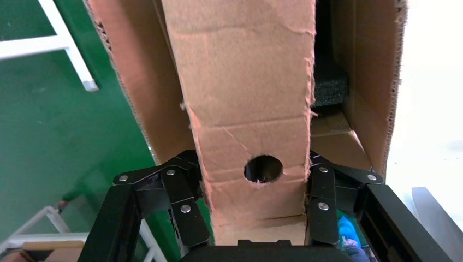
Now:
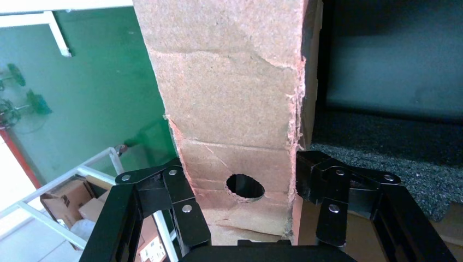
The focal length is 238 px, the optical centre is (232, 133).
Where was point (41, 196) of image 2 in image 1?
out of view
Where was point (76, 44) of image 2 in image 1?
out of view
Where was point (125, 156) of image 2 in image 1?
[66, 212]
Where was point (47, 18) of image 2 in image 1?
out of view
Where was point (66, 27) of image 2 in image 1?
out of view
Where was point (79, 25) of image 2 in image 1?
out of view
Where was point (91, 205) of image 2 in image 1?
out of view
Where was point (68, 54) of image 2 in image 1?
out of view
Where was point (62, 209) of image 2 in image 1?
out of view
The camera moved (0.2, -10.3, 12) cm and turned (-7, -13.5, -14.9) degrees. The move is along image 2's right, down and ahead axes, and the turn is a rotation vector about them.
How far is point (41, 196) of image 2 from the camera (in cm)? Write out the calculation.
Same point in image 1: out of view, so can't triangulate
Estimated depth ≈ 138.8 cm
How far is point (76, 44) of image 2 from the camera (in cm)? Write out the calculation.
Same point in image 1: out of view, so can't triangulate
Estimated depth ≈ 149.5 cm
